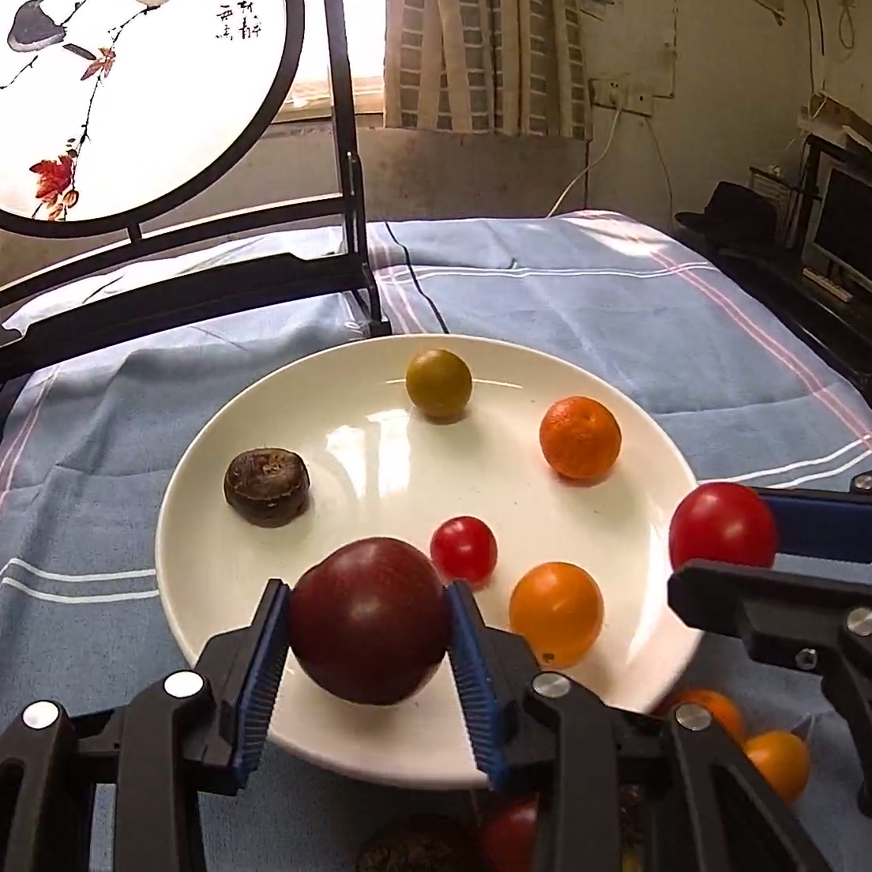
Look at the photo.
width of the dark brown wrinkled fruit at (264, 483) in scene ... 4.1 centimetres
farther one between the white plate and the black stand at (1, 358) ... The black stand
